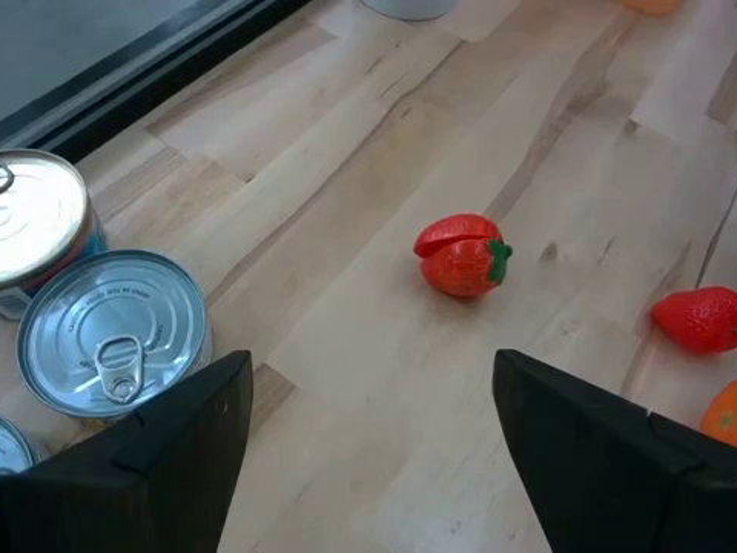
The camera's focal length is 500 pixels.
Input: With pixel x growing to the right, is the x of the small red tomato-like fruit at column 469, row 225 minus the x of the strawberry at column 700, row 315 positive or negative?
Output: negative
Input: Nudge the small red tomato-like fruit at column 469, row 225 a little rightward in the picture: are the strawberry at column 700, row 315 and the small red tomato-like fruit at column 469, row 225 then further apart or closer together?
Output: closer together
